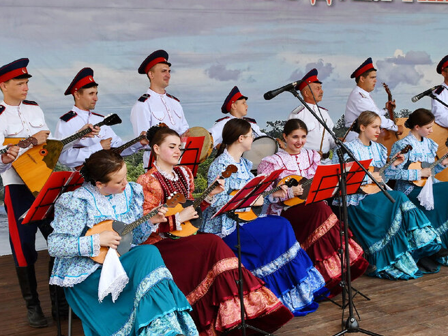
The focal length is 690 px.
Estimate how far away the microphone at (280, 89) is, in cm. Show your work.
Edge pixels: (263, 96), (301, 82)
Actual span across the line of sight ≈ 21.0 cm
Span in the image = sqrt((301 - 263)^2 + (96 - 82)^2) = 40 px
Depth = focal length * actual span / span in the image = 690 * 21.0 / 40 = 362.2 cm
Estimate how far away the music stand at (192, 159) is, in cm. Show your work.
Edge pixels: (203, 136), (193, 176)
Actual span across the line of sight ≈ 27.8 cm
Span in the image = sqrt((203 - 193)^2 + (176 - 136)^2) = 41 px
Depth = focal length * actual span / span in the image = 690 * 27.8 / 41 = 467.9 cm
